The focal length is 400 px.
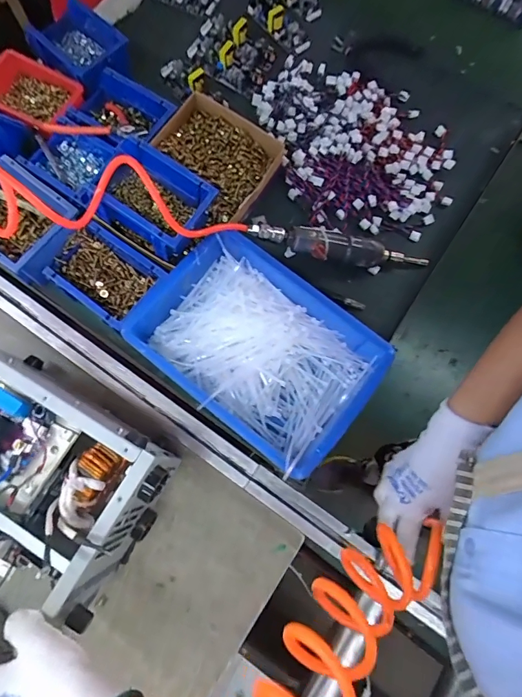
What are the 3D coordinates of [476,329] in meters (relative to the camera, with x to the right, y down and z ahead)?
(0.904, -0.080, 1.675)

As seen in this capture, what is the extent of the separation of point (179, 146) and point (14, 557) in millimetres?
580

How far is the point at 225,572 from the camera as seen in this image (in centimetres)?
52.3

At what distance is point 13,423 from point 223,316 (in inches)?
10.90

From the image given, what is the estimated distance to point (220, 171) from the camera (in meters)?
0.62

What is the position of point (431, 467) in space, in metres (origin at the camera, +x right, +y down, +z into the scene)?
(0.180, 0.125, 0.420)

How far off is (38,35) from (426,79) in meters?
0.68

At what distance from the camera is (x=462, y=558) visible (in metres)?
0.29

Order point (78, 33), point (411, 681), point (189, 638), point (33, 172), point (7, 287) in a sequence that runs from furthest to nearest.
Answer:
1. point (411, 681)
2. point (78, 33)
3. point (7, 287)
4. point (33, 172)
5. point (189, 638)

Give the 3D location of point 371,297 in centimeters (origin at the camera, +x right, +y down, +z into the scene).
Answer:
(17.4, -8.0, 62.9)

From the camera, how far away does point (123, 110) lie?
64.5cm

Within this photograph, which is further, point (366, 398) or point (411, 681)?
point (411, 681)

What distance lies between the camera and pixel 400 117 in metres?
0.70

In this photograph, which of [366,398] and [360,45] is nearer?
[366,398]

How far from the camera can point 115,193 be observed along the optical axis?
56.2 centimetres

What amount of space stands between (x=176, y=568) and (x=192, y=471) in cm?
12.3

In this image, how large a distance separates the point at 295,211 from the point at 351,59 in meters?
0.38

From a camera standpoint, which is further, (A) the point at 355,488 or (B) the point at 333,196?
(A) the point at 355,488

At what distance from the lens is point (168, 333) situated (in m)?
0.56

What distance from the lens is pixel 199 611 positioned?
20.16 inches

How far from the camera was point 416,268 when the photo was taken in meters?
0.64

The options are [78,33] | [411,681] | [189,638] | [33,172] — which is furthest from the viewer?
[411,681]

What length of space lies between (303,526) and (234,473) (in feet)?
0.38
